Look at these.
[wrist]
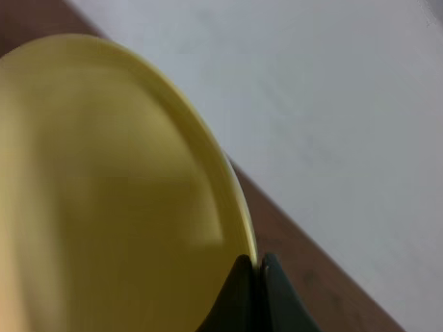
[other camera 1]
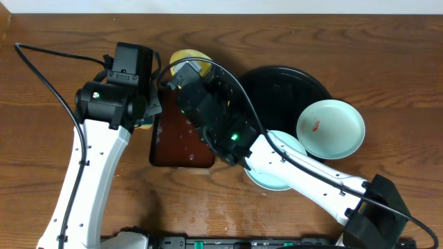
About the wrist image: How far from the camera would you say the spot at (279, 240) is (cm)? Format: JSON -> {"result_cm": 55}
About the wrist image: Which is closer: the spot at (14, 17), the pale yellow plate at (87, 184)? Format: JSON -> {"result": "pale yellow plate at (87, 184)"}
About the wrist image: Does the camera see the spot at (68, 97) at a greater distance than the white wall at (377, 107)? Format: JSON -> {"result": false}
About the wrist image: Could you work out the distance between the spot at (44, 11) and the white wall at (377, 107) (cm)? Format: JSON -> {"result_cm": 47}
